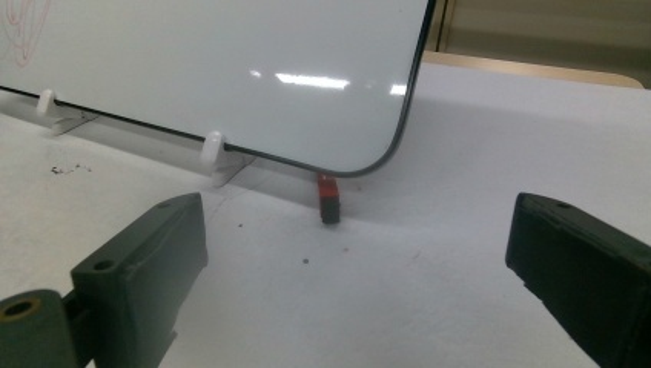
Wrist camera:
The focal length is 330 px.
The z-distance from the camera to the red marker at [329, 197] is 0.184 m.
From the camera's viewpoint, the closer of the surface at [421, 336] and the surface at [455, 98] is the surface at [421, 336].
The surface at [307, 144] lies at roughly 0.190 m from the camera.
